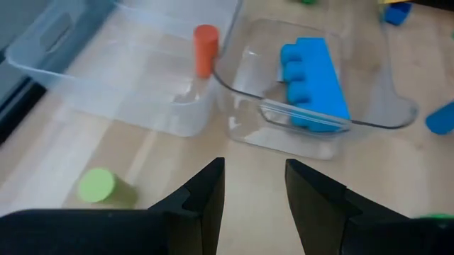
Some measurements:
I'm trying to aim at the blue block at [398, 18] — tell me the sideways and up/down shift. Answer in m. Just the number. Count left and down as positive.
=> -0.271, -0.102
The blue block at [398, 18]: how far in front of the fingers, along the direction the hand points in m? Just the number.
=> 0.326
